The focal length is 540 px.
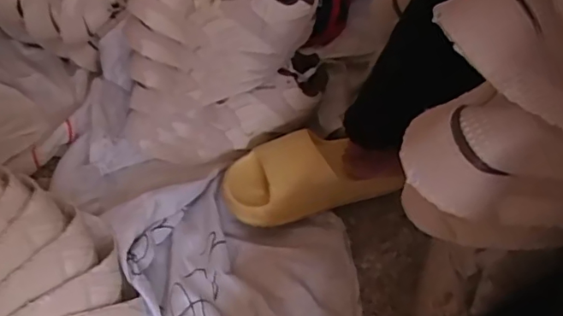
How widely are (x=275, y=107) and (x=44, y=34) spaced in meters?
0.36

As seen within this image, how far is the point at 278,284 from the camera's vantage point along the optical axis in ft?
2.07

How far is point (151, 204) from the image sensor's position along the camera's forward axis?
2.063ft

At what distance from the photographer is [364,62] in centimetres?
79.3

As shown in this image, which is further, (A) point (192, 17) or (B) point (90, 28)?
(B) point (90, 28)

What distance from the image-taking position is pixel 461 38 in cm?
27.1

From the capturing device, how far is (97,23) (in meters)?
0.77

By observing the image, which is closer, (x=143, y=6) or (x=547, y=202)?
(x=547, y=202)

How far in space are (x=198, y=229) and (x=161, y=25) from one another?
249mm

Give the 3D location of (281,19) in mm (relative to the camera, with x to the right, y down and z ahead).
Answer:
(-1, -151, 601)

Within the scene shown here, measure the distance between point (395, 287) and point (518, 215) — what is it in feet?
1.12

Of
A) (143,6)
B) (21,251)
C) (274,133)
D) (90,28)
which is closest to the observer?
(21,251)

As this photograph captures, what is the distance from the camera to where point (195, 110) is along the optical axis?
693 mm

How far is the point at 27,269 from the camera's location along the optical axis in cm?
51.4

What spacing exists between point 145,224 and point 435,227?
0.37 m

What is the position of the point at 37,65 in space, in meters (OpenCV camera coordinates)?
(-0.376, -0.142, 0.838)

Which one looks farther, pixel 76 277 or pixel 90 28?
pixel 90 28

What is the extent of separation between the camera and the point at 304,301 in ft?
2.01

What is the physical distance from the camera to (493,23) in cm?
26.8

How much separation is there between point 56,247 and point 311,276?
28.2cm

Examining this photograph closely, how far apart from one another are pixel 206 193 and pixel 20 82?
36.6 centimetres

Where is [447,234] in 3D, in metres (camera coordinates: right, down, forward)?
(0.109, 0.051, 0.354)

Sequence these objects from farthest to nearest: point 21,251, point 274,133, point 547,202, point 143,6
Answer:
point 274,133, point 143,6, point 21,251, point 547,202
